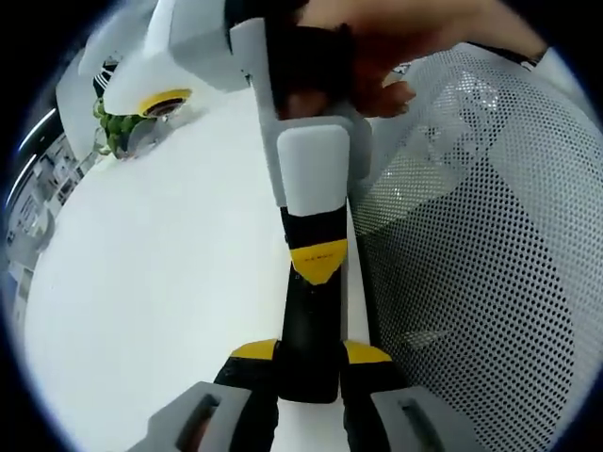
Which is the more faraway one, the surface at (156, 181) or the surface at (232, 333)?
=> the surface at (156, 181)
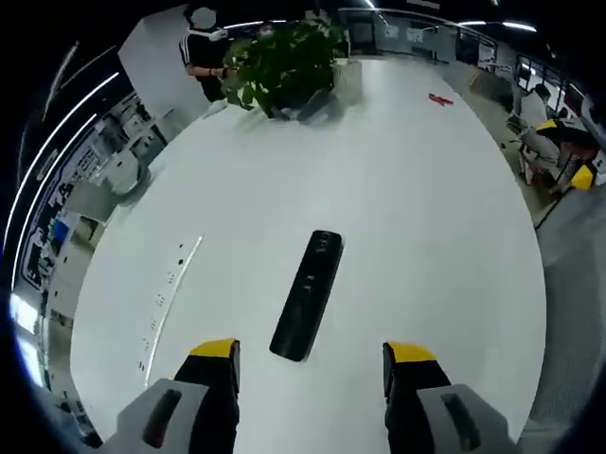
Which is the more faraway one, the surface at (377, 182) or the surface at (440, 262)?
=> the surface at (377, 182)
